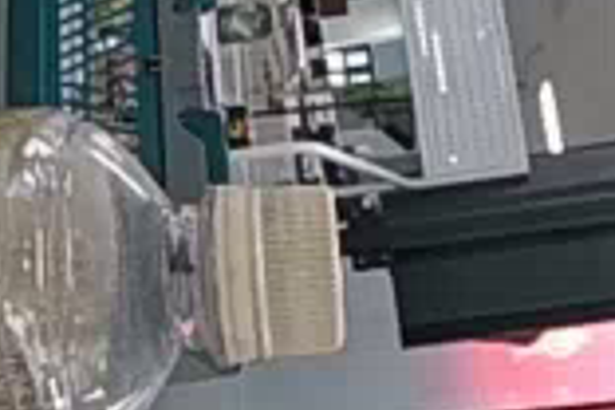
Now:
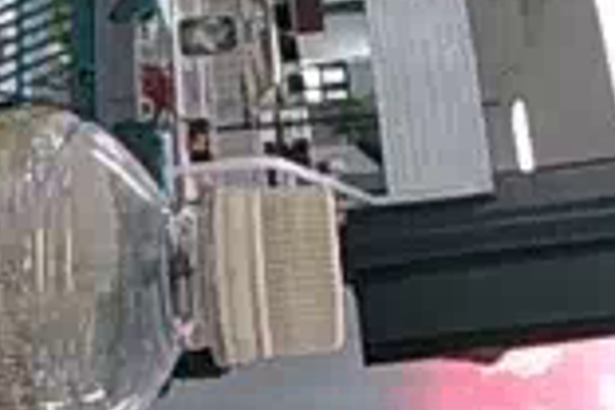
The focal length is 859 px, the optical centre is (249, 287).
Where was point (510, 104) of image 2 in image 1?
[538, 84]
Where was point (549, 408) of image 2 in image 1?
[585, 388]
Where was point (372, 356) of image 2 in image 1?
[409, 338]
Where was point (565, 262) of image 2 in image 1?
[603, 241]
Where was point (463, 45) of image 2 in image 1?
[497, 26]
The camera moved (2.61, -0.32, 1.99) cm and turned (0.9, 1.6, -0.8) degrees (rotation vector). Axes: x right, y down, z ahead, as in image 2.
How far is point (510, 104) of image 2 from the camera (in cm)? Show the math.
In image 1: (538, 84)
Lens distortion: small
With the camera's turn undone = (538, 84) rotated by (-0.9, -1.6, 0.8) degrees = (513, 104)
Parallax in x = 513 - 510 = 3 px, too small to triangulate
Depth: about 667.2 cm
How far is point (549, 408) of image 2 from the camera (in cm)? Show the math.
In image 1: (585, 388)
Lens distortion: small
With the camera's turn undone = (585, 388) rotated by (-0.9, -1.6, 0.8) degrees = (557, 405)
Parallax in x = 557 - 549 = 8 px, too small to triangulate
Depth: about 218.2 cm
